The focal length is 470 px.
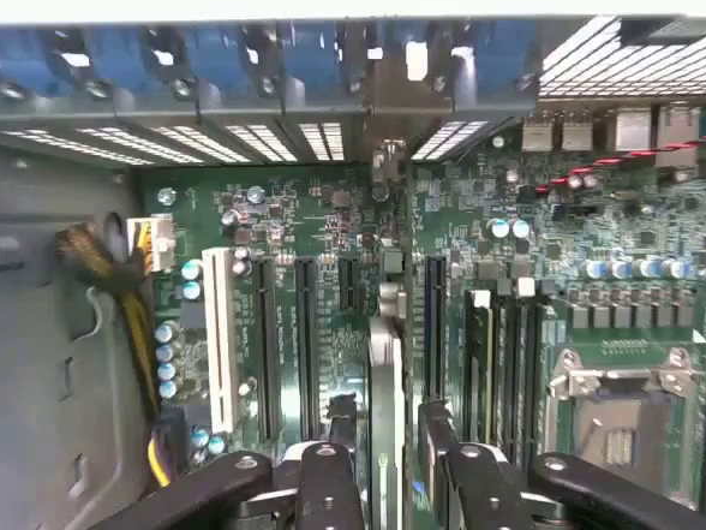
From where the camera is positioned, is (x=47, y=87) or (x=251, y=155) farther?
(x=251, y=155)

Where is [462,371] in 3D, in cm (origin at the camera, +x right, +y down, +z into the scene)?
(5.4, 5.3, 23.1)

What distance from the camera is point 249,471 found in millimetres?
96

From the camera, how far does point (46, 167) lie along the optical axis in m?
0.163

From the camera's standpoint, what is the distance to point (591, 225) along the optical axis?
0.741ft

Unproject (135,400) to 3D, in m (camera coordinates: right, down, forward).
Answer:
(-0.103, 0.064, 0.223)

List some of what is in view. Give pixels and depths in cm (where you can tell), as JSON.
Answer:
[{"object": "gpu", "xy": [387, 365]}, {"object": "processor socket", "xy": [620, 416], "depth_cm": 23.3}]

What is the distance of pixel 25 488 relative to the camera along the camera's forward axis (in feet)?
0.491

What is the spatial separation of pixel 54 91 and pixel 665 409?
11.13 inches

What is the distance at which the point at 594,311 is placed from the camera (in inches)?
8.87

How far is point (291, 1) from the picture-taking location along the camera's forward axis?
0.073 m

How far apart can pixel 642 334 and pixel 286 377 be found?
0.179 meters

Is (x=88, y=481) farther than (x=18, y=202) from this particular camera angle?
Yes

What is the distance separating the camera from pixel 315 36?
98 mm

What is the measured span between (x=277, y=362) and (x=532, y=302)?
0.127 metres

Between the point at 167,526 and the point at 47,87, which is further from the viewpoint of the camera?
the point at 47,87

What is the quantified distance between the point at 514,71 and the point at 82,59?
98mm

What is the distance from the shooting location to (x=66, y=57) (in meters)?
0.107
